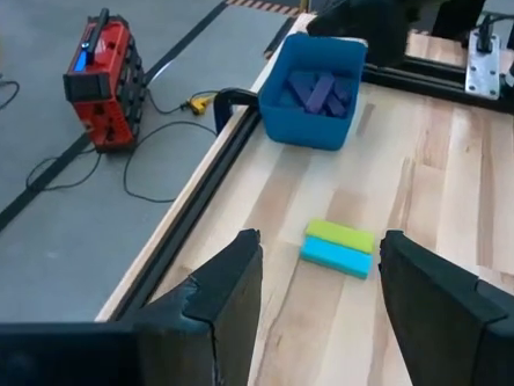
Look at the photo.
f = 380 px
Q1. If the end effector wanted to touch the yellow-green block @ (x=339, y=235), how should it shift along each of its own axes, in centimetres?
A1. You'd move 4.7 centimetres to the right, 14.7 centimetres down and 28.1 centimetres forward.

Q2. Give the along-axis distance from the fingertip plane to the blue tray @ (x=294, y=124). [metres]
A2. About 0.395 metres along the axis.

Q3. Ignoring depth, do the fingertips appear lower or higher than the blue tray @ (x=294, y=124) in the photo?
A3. The fingertips are lower in the photo.

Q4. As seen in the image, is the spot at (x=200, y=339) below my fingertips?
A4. Yes.

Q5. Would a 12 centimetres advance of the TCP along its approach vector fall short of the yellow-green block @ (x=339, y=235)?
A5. yes

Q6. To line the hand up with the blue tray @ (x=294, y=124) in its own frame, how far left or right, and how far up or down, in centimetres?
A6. The alignment correction needed for the blue tray @ (x=294, y=124) in the tool frame is 0.3 centimetres to the left and 4.4 centimetres down.

